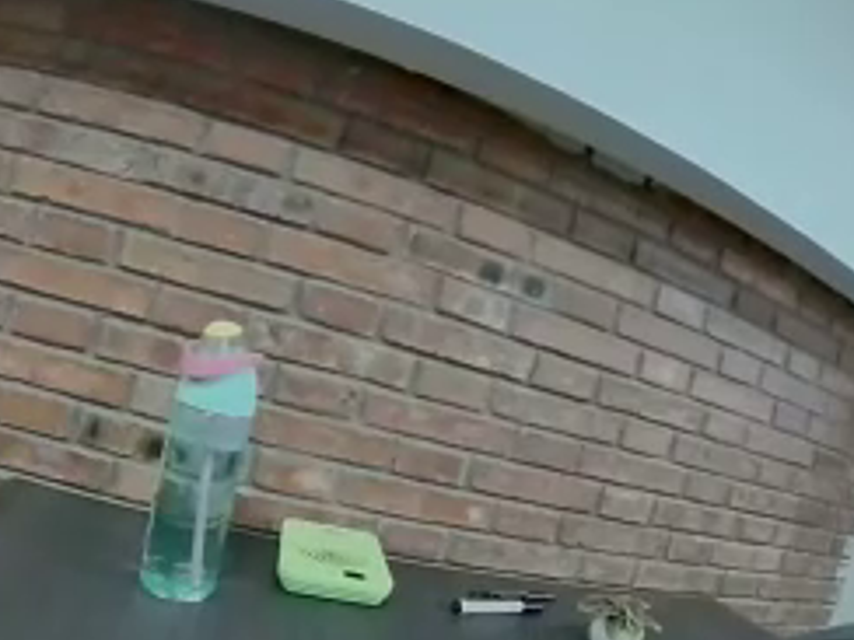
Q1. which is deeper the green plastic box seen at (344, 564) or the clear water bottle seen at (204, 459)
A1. The green plastic box

